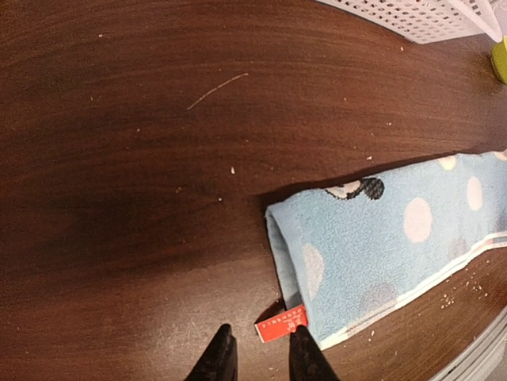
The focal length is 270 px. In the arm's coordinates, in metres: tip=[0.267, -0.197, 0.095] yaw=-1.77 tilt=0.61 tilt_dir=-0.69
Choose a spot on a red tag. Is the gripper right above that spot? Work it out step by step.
Red tag: pixel (277, 327)
Going straight down, the gripper lands at: (224, 287)
Error right in the picture ≈ 0.038 m
Error up in the picture ≈ -0.031 m
Picture right, in the arm's axes = (cos(yaw), sin(yaw)) = (cos(-1.77), sin(-1.77)) = (-0.198, -0.980)
Picture up, in the arm's axes = (-sin(yaw), cos(yaw)) = (0.980, -0.198)
Move = error right * picture right + error up * picture up = 0.038 * (-0.198, -0.980) + (-0.031) * (0.980, -0.198) = (-0.038, -0.031) m
Goal = tip + move = (0.267, -0.197) + (-0.038, -0.031) = (0.229, -0.228) m
Length of the move = sqrt((-0.038)^2 + (-0.031)^2) = 0.049 m
Lined up (within 0.02 m)? 0.049 >= 0.02, so no
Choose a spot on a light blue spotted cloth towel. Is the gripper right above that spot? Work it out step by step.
Light blue spotted cloth towel: pixel (361, 246)
Going straight down, the gripper lands at: (224, 287)
Error right in the picture ≈ 0.110 m
Error up in the picture ≈ 0.025 m
Picture right, in the arm's axes = (cos(yaw), sin(yaw)) = (cos(-1.77), sin(-1.77)) = (-0.198, -0.980)
Picture up, in the arm's axes = (-sin(yaw), cos(yaw)) = (0.980, -0.198)
Move = error right * picture right + error up * picture up = 0.110 * (-0.198, -0.980) + 0.025 * (0.980, -0.198) = (0.003, -0.113) m
Goal = tip + move = (0.267, -0.197) + (0.003, -0.113) = (0.270, -0.310) m
Length of the move = sqrt(0.003^2 + (-0.113)^2) = 0.113 m
Lined up (within 0.02 m)? 0.113 >= 0.02, so no
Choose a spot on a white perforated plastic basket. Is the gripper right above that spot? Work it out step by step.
White perforated plastic basket: pixel (425, 21)
Going straight down, the gripper lands at: (224, 287)
Error right in the picture ≈ 0.186 m
Error up in the picture ≈ 0.246 m
Picture right, in the arm's axes = (cos(yaw), sin(yaw)) = (cos(-1.77), sin(-1.77)) = (-0.198, -0.980)
Picture up, in the arm's axes = (-sin(yaw), cos(yaw)) = (0.980, -0.198)
Move = error right * picture right + error up * picture up = 0.186 * (-0.198, -0.980) + 0.246 * (0.980, -0.198) = (0.204, -0.231) m
Goal = tip + move = (0.267, -0.197) + (0.204, -0.231) = (0.471, -0.428) m
Length of the move = sqrt(0.204^2 + (-0.231)^2) = 0.308 m
Lined up (within 0.02 m)? 0.308 >= 0.02, so no
